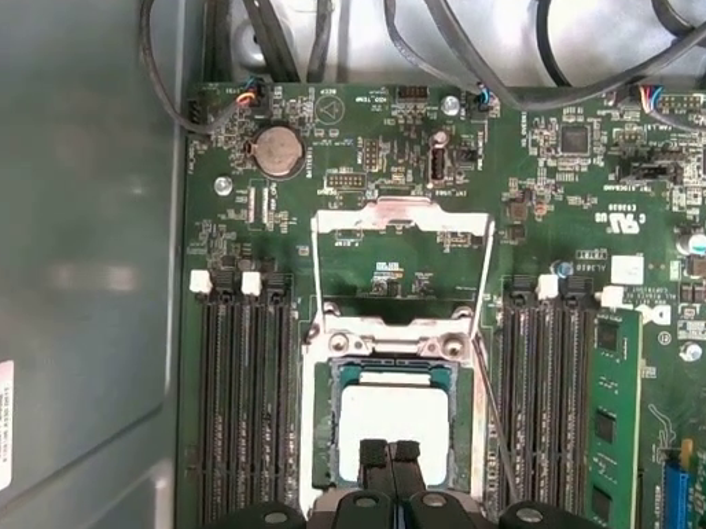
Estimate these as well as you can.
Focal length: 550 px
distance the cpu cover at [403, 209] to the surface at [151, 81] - 10.7 centimetres
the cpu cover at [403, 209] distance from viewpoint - 22.5 centimetres
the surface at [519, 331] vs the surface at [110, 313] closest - The surface at [110, 313]
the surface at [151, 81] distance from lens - 19.3 centimetres
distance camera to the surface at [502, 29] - 23.5 centimetres
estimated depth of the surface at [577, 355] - 22.1 centimetres
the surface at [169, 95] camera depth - 21.7 centimetres
